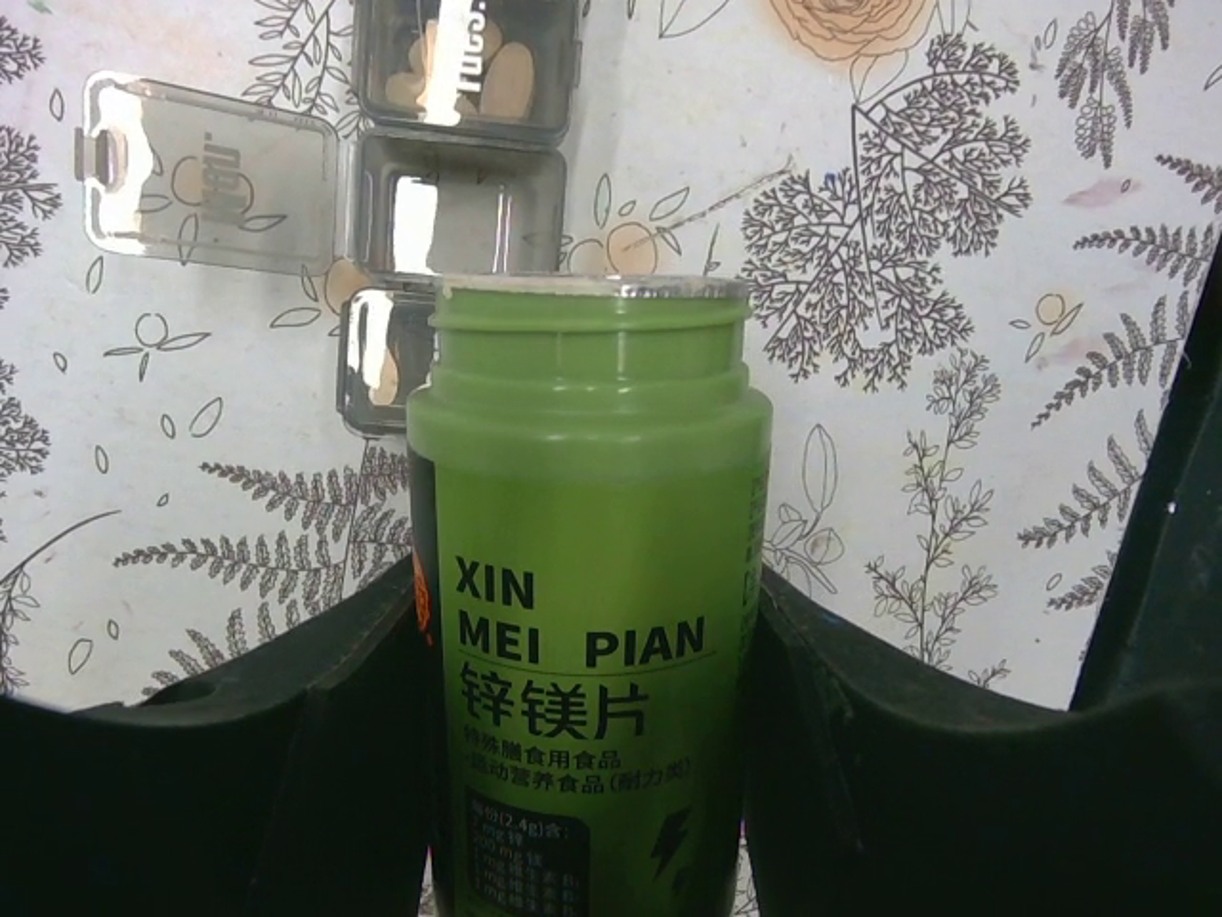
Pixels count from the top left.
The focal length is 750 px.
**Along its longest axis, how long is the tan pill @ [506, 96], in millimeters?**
~13 millimeters.

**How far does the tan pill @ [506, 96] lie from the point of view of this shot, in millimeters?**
~139 millimeters.

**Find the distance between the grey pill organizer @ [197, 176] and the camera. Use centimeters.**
~15.1 centimeters.

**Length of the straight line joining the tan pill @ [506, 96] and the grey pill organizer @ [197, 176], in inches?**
~2.6 inches.

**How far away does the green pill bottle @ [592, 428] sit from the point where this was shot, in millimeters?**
~80 millimeters.

